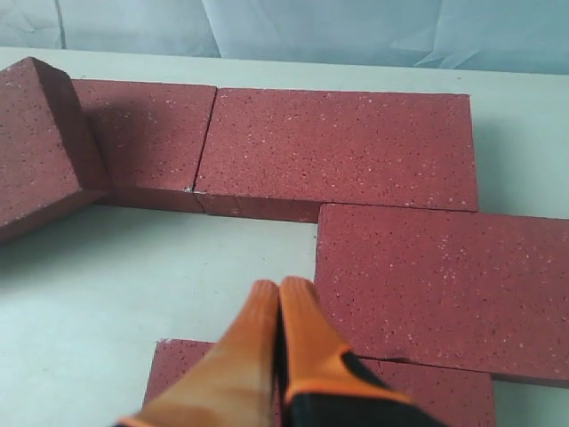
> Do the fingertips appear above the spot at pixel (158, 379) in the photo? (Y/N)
Y
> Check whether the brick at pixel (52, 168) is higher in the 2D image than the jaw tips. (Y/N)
Y
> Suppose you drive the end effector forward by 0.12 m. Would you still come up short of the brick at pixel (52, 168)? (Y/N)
Y
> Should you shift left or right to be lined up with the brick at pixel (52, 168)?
left
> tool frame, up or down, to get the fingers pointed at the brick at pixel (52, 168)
down
